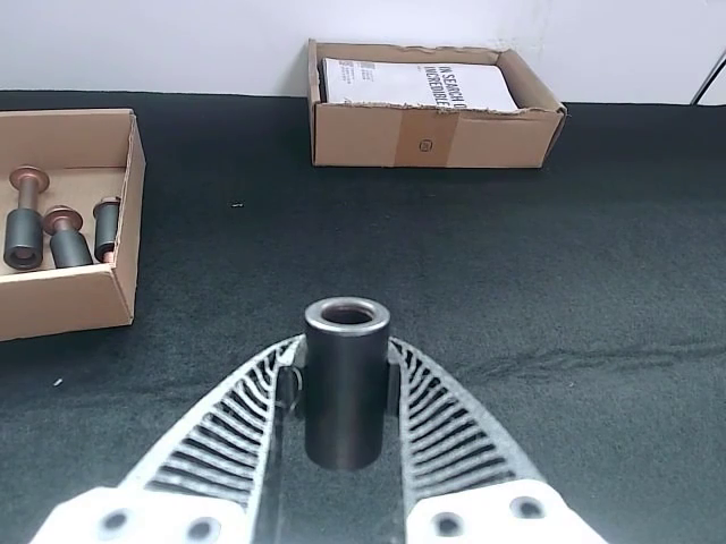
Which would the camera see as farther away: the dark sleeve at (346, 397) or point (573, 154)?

I think point (573, 154).

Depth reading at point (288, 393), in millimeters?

Approximately 119 mm.

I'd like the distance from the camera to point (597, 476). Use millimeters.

Point (597, 476) sits about 236 mm away.

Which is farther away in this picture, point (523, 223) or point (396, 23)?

The more distant is point (396, 23).

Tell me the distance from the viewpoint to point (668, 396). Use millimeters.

273 mm or so.

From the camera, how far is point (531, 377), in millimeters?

Somewhere near 272 mm.

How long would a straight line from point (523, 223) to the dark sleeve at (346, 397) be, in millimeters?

That's roughly 281 mm.

